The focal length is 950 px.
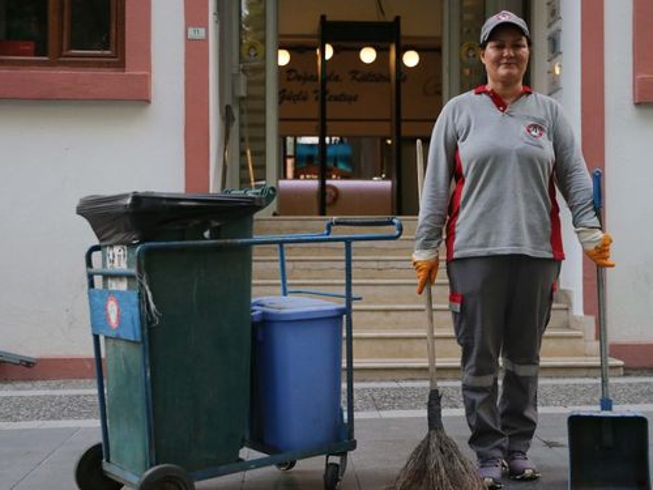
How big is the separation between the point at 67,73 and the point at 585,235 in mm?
5216

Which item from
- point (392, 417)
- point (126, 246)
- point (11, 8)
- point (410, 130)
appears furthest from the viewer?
point (410, 130)

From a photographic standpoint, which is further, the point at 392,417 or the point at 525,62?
the point at 392,417

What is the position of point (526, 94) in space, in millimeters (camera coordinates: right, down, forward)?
(944, -708, 4431)

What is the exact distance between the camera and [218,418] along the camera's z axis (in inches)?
156

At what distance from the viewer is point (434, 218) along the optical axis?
4.36m

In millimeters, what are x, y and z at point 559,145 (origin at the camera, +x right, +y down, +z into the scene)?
(1105, -471, 4454)

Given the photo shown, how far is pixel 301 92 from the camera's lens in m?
19.4

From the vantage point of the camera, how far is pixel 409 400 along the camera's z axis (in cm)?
660

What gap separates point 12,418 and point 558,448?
3.51m

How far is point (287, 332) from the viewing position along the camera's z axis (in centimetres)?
415

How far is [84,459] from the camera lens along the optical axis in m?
4.24

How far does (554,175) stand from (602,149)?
388cm

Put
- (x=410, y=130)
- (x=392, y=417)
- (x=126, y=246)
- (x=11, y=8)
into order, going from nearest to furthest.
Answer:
(x=126, y=246) → (x=392, y=417) → (x=11, y=8) → (x=410, y=130)

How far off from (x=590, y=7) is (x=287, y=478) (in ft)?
17.7

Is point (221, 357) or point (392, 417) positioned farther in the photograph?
point (392, 417)

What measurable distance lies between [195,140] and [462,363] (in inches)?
170

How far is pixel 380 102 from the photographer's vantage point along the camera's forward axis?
1999 centimetres

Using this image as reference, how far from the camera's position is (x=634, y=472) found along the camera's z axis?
399cm

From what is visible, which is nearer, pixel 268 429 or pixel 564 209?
pixel 268 429

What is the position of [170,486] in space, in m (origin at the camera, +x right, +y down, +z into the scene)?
(-0.62, 0.95, 3.76)

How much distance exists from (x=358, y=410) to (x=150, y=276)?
2.85m

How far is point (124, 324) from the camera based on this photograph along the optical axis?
3.83 m
